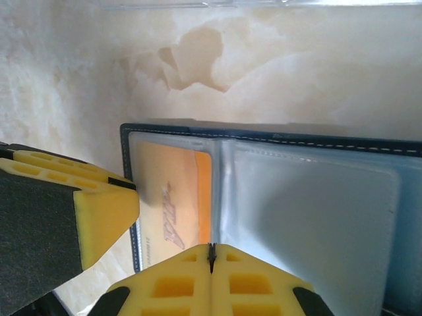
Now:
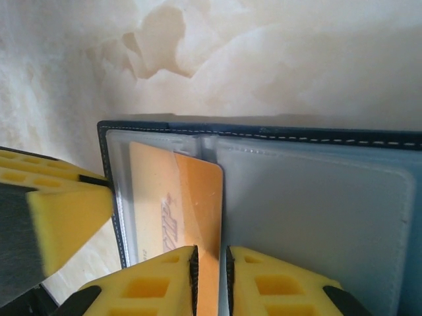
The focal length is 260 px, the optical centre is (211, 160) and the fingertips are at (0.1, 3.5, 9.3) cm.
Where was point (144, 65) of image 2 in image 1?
[179, 78]
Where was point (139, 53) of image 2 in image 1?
[174, 67]
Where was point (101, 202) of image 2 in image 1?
[130, 203]
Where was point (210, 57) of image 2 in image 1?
[245, 75]
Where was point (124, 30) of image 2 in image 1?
[161, 45]
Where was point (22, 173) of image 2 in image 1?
[62, 174]
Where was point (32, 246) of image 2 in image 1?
[73, 241]
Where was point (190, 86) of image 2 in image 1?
[224, 99]
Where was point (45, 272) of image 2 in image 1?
[82, 266]
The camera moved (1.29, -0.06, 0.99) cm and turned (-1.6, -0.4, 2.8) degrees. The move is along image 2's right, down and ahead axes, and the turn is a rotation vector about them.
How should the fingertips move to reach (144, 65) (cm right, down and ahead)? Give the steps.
Match in image 1: (179, 78)
Lens distortion: small
With the camera's turn undone = (179, 78) rotated by (1.6, 0.4, -2.8) degrees = (176, 72)
Shift in x = 176 - 144 = 32 px
Pixels from centre = 176 - 211 = -35 px
Depth = (focal length × move right - pixels from centre × move ahead) / shift = (260 × 1.29 - (-35) × 0.99) / 32 = (335.4 - (-34.65)) / 32 = 370.05 / 32 = 11.6 cm
Right of the camera = (x - centre x) × depth / focal length = (144 - 211) × 11.6 / 260 = -3.0 cm
Down from the camera = (y - centre y) × depth / focal length = (65 - 160) × 11.6 / 260 = -4.2 cm
Offset = (right, down, depth) - fingertips = (-3.0, -4.2, 11.6) - (0.1, 3.5, 9.3) = (-3.1, -7.7, 2.3) cm
Would the fingertips close on that exact spot? no
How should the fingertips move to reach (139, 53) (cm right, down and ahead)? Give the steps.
Match in image 1: (174, 67)
Lens distortion: small
With the camera's turn undone = (174, 67) rotated by (1.6, 0.4, -2.8) degrees = (171, 61)
Shift in x = 171 - 139 = 32 px
Pixels from centre = 171 - 211 = -40 px
Depth = (focal length × move right - pixels from centre × move ahead) / shift = (260 × 1.29 - (-40) × 0.99) / 32 = (335.4 - (-39.6)) / 32 = 375 / 32 = 11.7 cm
Right of the camera = (x - centre x) × depth / focal length = (139 - 211) × 11.7 / 260 = -3.2 cm
Down from the camera = (y - centre y) × depth / focal length = (53 - 160) × 11.7 / 260 = -4.8 cm
Offset = (right, down, depth) - fingertips = (-3.2, -4.8, 11.7) - (0.1, 3.5, 9.3) = (-3.3, -8.3, 2.4) cm
Would the fingertips close on that exact spot? no
